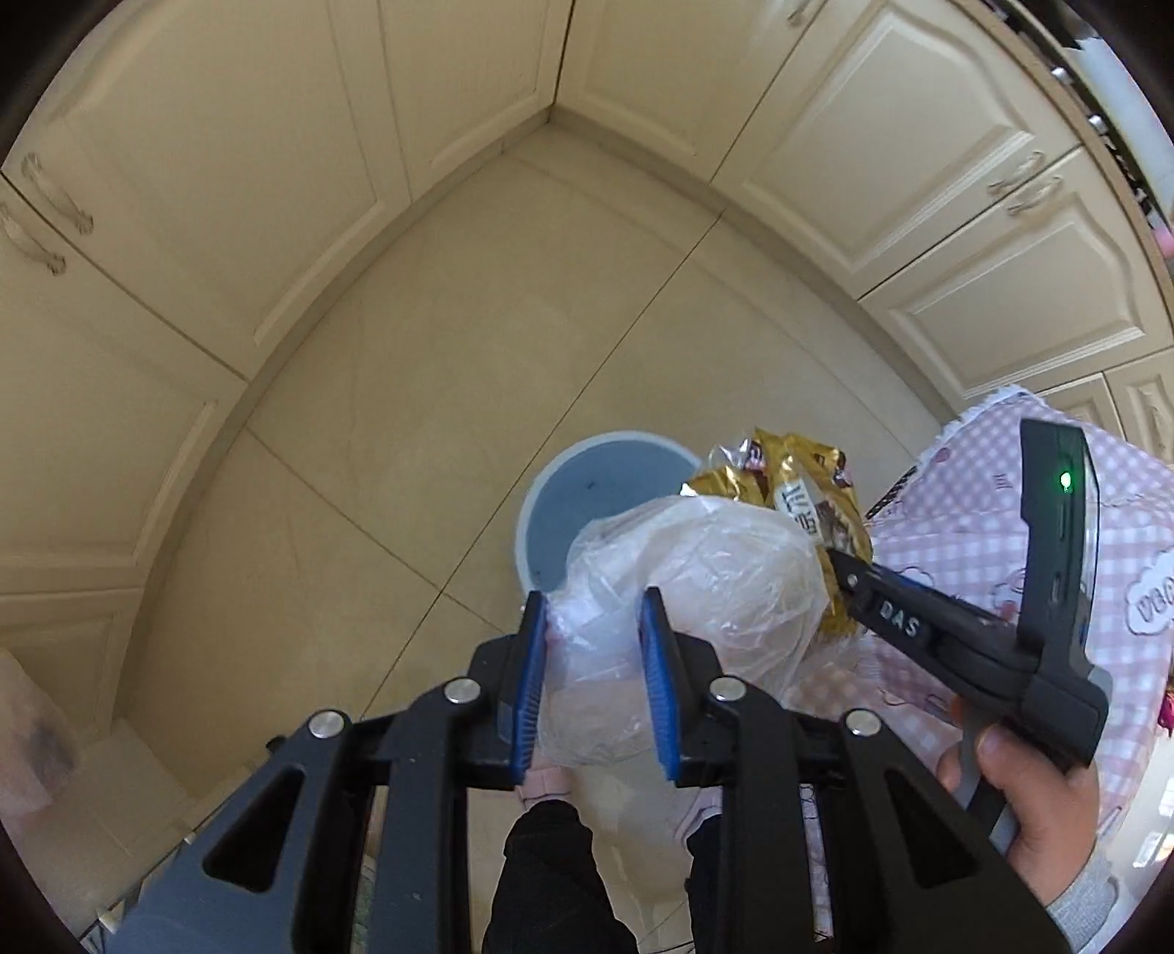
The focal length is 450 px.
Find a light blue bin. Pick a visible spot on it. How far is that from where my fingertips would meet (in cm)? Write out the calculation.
Where the fingertips would meet: at (590, 607), depth ≈ 13.1 cm
Light blue bin: at (617, 472), depth ≈ 60.3 cm
Ahead = object depth − fingertip depth = 60.3 − 13.1 = 47.2 cm
Right of the fingertips ≈ 3.6 cm
Down from the fingertips ≈ -5.8 cm
Distance = √(ahead² + right² + down²) = √(47.2² + 3.6² + (-5.8)²) = 47.7 cm
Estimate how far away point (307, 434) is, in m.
0.67
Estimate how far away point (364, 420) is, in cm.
68.9
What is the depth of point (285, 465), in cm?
65.3
